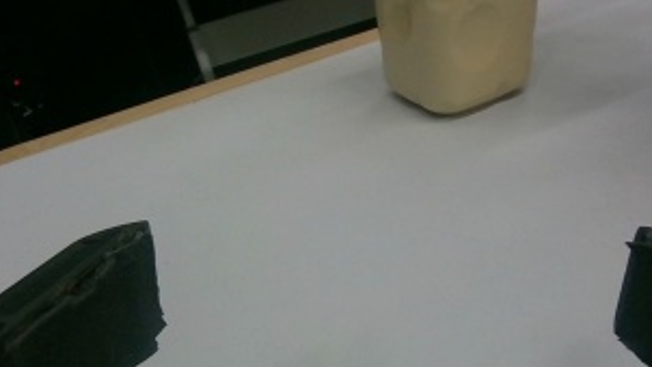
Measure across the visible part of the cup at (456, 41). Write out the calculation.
True span ≈ 9.7 cm
Edge pixels: (381, 41), (532, 41)
Span in the image = 532 - 381 = 151 px
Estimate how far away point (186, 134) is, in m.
0.36
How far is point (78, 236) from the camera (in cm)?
27.2
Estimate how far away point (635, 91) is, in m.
0.30
